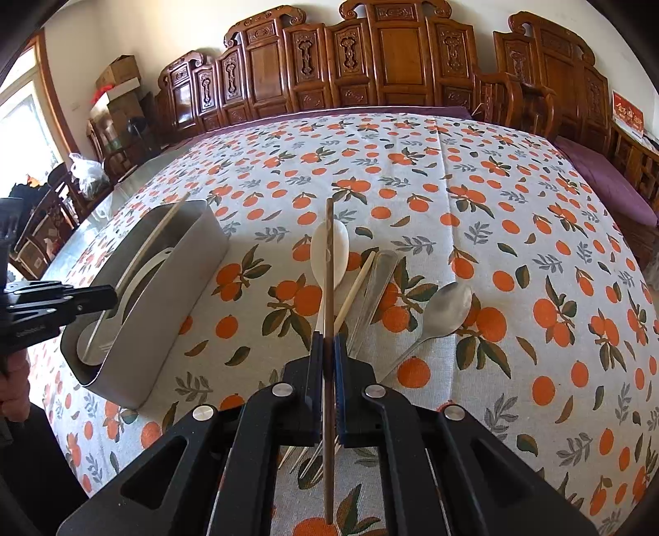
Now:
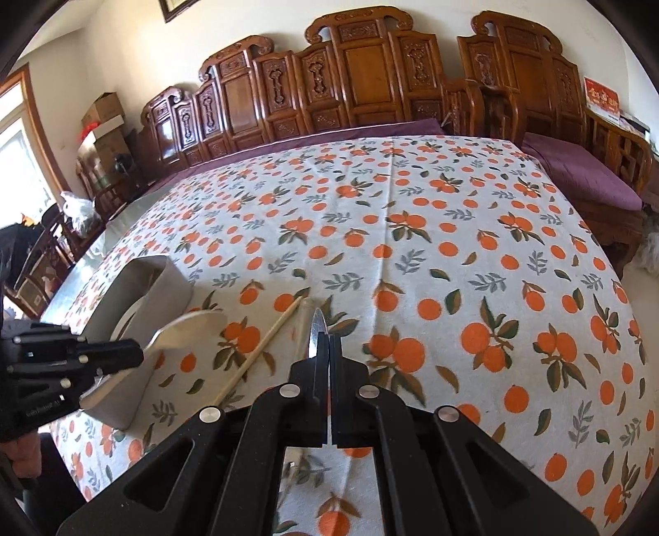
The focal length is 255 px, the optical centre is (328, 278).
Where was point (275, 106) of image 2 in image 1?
[302, 77]
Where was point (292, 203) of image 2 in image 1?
[341, 164]
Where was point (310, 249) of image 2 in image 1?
[372, 209]
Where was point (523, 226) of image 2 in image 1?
[569, 218]
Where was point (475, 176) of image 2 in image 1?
[520, 164]
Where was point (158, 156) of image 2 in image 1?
[173, 120]
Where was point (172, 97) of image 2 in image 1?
[193, 61]
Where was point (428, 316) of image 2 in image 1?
[504, 288]
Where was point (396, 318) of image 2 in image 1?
[475, 287]
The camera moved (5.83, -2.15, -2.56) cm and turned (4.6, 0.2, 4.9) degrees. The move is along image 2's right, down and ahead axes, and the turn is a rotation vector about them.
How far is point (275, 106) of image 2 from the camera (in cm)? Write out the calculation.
Same point in image 1: (302, 77)
Lens distortion: too large to triangulate
Depth ≈ 108.4 cm
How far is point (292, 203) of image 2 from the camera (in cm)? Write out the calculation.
Same point in image 1: (341, 164)
Lens distortion: too large to triangulate
Depth ≈ 37.2 cm
